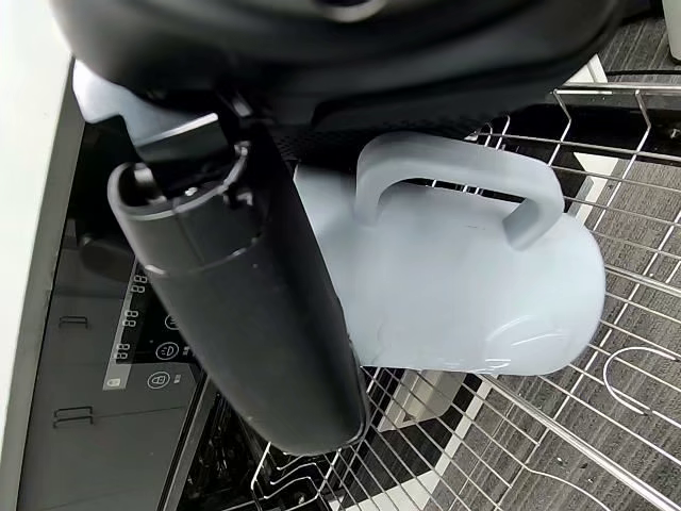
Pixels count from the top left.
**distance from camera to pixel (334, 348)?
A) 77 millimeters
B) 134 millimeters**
A

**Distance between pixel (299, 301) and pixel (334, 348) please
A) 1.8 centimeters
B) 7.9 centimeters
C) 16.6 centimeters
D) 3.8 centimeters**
A

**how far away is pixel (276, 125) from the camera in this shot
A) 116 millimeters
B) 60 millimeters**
B

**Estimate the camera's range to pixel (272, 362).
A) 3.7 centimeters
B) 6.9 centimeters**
B

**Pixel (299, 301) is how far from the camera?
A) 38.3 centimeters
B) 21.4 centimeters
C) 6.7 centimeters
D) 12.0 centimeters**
C

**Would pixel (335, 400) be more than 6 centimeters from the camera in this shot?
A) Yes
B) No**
A

